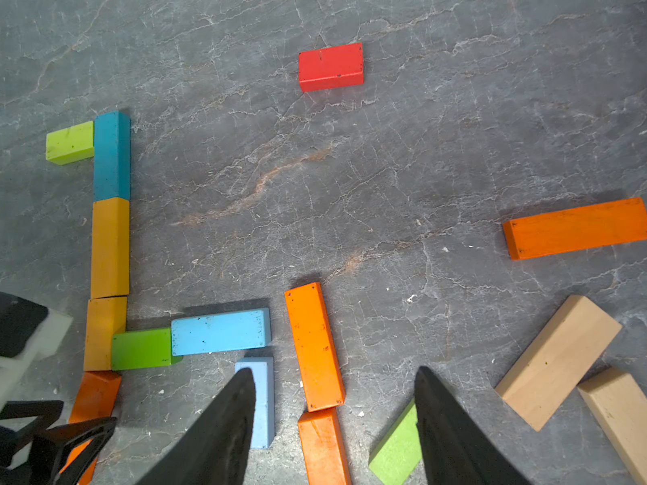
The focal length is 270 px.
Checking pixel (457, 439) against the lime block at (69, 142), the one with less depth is pixel (457, 439).
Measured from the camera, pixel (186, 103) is twenty-nine centimetres away.
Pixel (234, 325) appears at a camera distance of twenty-four centimetres.
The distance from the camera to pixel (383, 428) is twenty-two centimetres.
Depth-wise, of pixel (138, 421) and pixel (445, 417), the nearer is pixel (445, 417).
